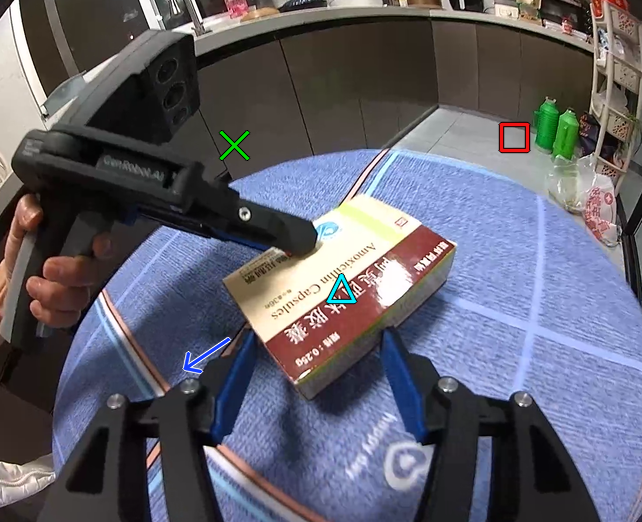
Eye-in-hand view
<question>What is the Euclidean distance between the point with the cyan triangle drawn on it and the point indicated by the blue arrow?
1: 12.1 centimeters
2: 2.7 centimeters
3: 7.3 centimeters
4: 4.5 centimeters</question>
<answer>1: 12.1 centimeters</answer>
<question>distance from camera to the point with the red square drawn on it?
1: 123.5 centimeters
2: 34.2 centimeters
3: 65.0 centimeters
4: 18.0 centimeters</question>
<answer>1: 123.5 centimeters</answer>
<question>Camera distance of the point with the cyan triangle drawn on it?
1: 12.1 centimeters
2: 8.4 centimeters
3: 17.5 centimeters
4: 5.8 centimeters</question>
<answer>1: 12.1 centimeters</answer>
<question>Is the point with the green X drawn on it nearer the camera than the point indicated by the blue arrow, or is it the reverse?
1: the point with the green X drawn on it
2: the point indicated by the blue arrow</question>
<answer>2: the point indicated by the blue arrow</answer>
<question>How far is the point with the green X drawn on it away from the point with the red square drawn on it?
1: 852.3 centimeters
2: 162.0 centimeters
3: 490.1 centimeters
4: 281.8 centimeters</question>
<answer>2: 162.0 centimeters</answer>
